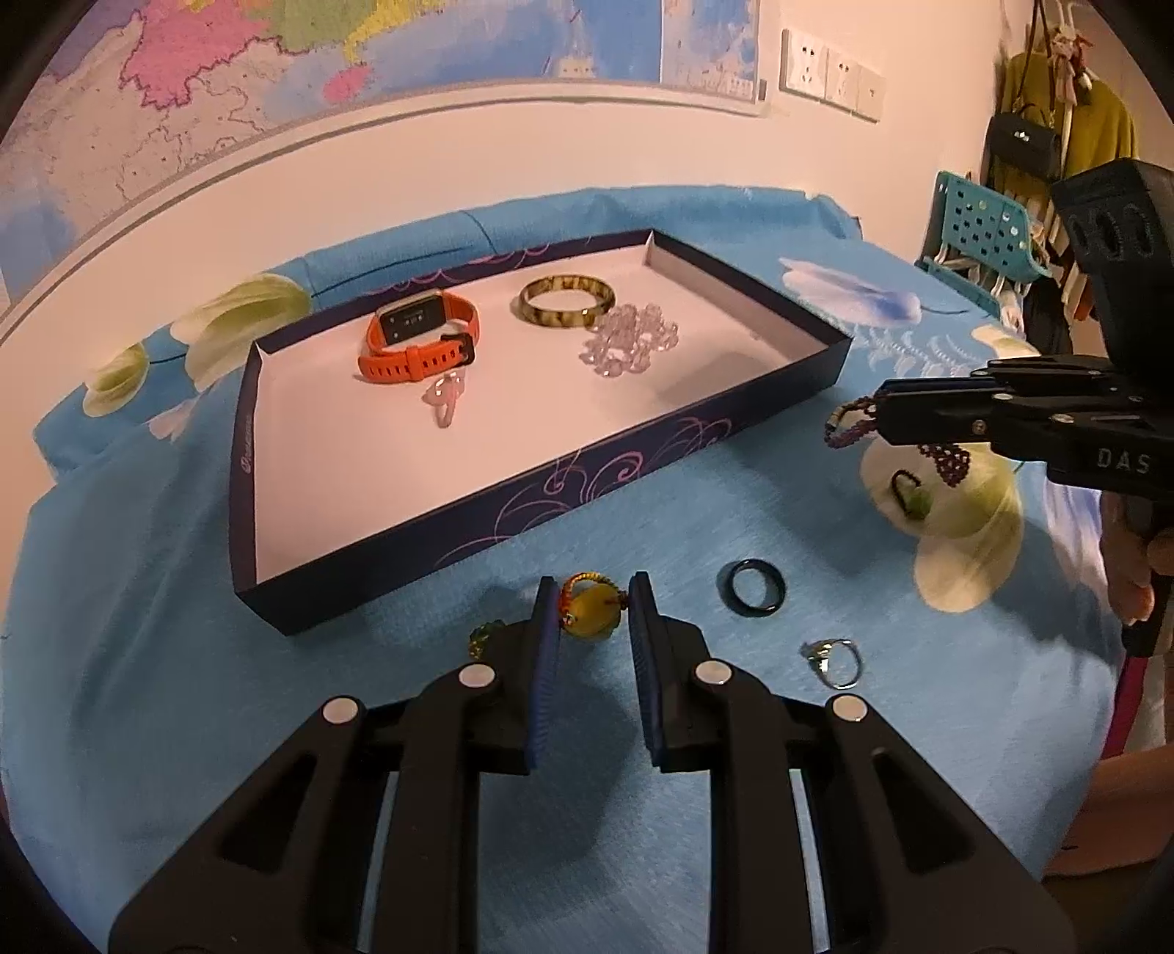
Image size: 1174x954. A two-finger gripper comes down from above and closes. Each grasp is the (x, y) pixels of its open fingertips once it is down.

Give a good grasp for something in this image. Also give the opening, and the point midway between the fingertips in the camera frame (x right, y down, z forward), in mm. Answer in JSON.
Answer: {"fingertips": [[353, 363], [497, 323]], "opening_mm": 87, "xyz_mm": [-94, -74, 236]}

